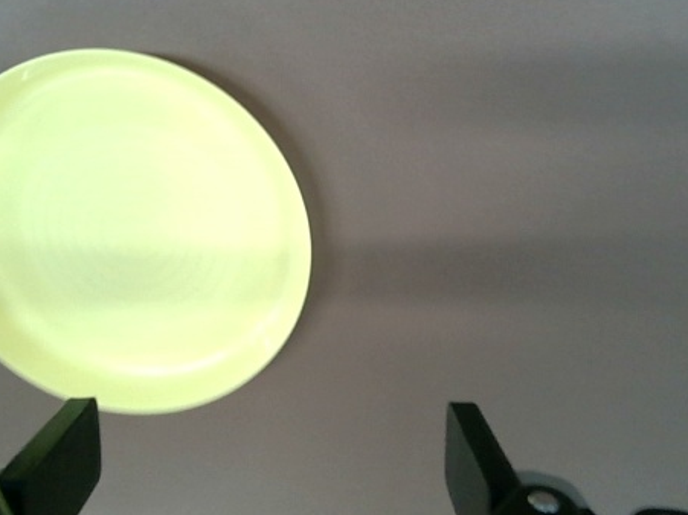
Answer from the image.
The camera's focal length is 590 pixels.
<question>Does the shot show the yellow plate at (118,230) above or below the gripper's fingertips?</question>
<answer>above</answer>
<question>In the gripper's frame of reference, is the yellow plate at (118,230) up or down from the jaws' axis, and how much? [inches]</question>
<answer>up: 1.2 in</answer>
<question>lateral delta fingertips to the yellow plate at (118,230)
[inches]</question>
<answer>left: 3.4 in</answer>
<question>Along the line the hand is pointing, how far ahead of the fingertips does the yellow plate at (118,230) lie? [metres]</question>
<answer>0.134 m</answer>
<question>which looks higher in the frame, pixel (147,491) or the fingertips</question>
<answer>the fingertips</answer>
